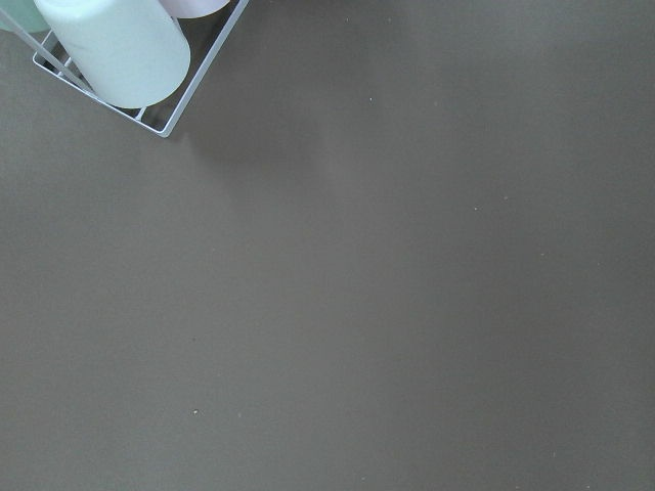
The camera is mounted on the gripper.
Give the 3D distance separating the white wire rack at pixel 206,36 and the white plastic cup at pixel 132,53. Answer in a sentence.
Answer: The distance from the white wire rack at pixel 206,36 to the white plastic cup at pixel 132,53 is 0.149 m.
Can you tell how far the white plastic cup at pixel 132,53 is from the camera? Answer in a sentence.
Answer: The white plastic cup at pixel 132,53 lies at roughly 0.301 m from the camera.
